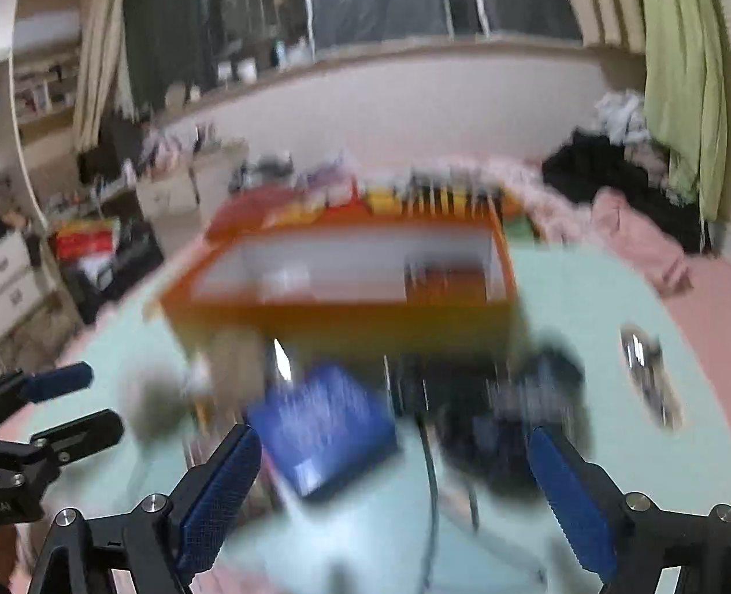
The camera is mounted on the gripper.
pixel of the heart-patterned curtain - no heart-patterned curtain in view
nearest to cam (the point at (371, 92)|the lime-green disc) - lime-green disc not visible
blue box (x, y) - (325, 427)
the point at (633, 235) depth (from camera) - 0.66 m
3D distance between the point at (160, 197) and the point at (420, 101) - 1.31 m
